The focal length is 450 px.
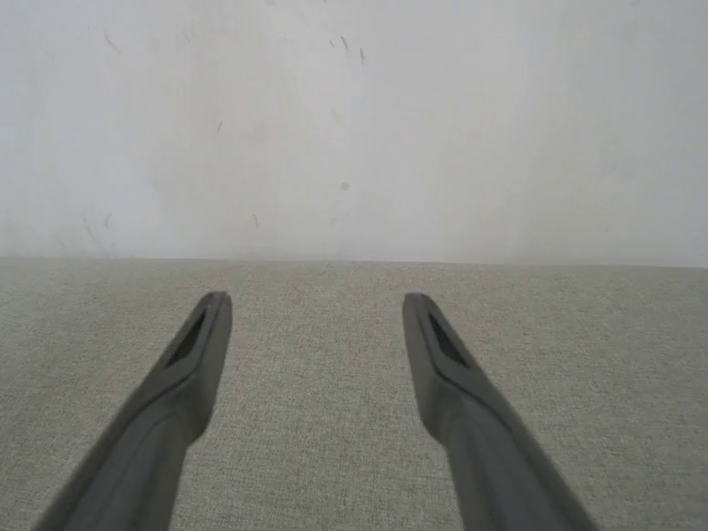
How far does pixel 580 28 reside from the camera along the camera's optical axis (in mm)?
448

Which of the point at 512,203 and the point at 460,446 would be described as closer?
the point at 460,446

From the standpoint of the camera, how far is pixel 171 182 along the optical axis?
582 millimetres

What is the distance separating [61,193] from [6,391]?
0.419 meters

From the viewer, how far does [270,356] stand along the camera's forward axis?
31.5 cm

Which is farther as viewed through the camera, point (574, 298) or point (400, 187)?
point (400, 187)

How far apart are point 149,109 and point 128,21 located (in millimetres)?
100

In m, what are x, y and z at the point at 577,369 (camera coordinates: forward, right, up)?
(0.310, 0.145, -0.068)

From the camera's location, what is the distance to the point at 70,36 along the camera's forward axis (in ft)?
1.632

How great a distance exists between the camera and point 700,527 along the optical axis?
8.52 inches

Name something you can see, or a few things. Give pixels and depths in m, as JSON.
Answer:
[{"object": "white wall", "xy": [375, 85], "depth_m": 0.494}]

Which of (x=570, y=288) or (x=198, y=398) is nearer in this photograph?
(x=198, y=398)

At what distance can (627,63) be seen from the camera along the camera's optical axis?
0.459m

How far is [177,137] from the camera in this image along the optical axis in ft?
1.798

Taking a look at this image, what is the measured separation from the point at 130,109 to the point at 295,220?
24.8cm

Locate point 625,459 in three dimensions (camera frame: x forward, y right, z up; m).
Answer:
(0.248, 0.141, -0.101)

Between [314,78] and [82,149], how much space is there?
33.2cm

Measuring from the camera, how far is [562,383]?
0.296 meters
